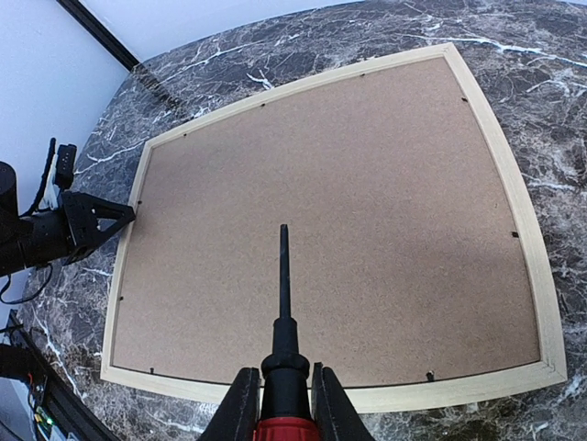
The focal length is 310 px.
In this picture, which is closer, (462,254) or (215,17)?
(462,254)

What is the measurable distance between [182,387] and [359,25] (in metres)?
0.52

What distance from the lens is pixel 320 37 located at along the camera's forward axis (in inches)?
16.32

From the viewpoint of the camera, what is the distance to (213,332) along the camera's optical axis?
0.29 metres

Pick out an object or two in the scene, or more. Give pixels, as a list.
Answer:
- red-handled screwdriver [283, 303]

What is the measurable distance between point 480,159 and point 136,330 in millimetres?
408

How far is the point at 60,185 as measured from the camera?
31.0 cm

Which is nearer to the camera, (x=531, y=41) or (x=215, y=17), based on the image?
(x=531, y=41)

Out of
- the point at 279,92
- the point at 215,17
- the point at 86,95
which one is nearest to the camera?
the point at 279,92

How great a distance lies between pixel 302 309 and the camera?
0.858 feet

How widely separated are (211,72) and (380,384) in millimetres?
519

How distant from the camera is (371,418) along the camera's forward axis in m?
0.20

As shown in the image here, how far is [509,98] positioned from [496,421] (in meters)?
0.30

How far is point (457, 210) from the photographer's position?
239mm

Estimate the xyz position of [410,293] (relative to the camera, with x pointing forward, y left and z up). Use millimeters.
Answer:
(230, -99, -57)

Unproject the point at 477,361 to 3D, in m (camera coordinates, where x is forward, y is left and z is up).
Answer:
(0.185, -0.141, -0.103)

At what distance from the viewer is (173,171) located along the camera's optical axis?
41.4 cm

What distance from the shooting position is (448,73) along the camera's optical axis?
0.971ft
